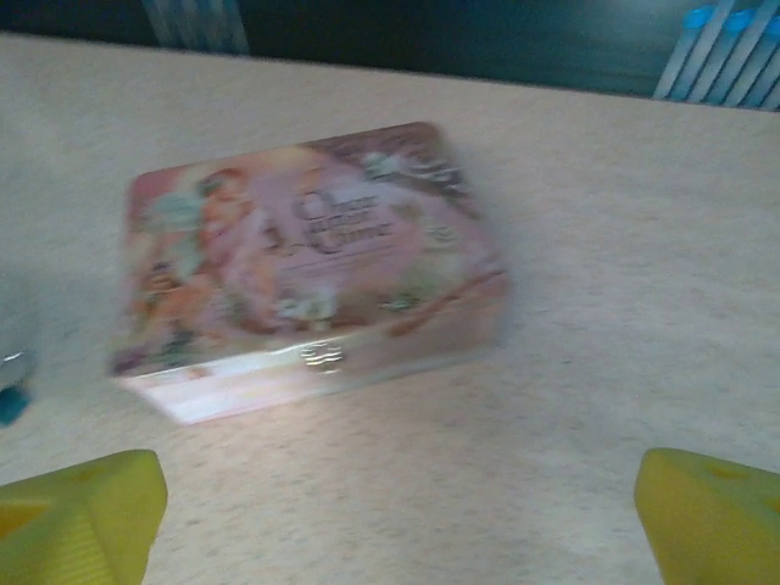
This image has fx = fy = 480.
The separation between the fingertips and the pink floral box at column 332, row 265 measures 22.7 cm.
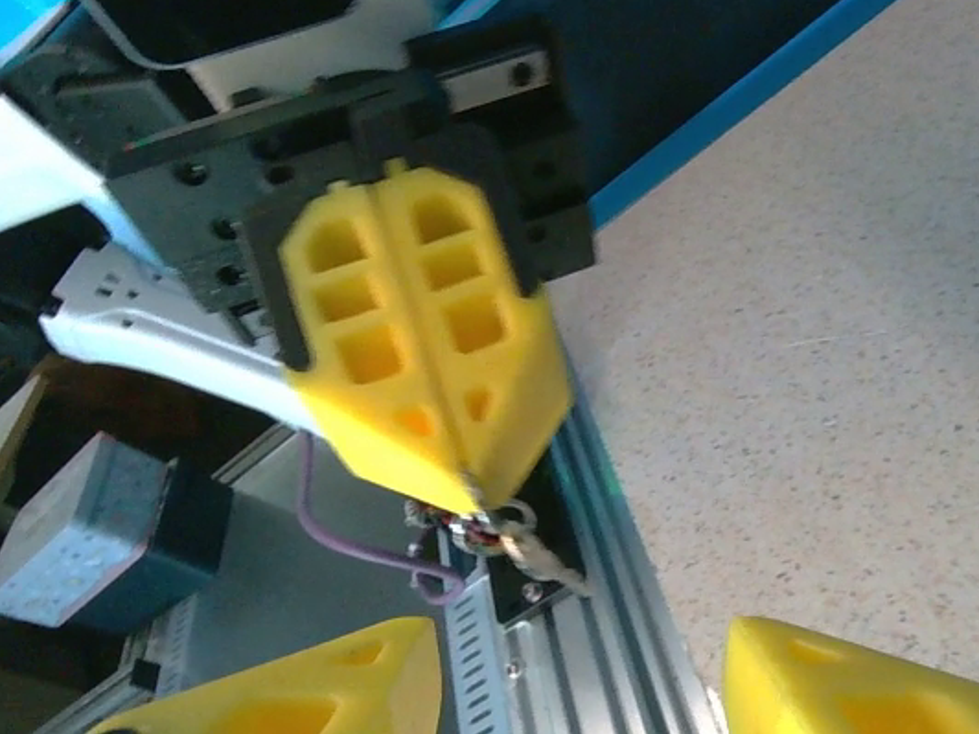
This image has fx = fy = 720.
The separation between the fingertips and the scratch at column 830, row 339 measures 41.8 cm.
